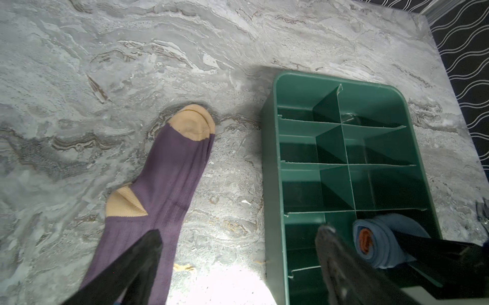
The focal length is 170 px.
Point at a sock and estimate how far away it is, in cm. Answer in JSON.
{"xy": [148, 204], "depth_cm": 24.0}
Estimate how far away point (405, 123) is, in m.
0.279
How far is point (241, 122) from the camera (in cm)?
30.7
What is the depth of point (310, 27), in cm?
40.1
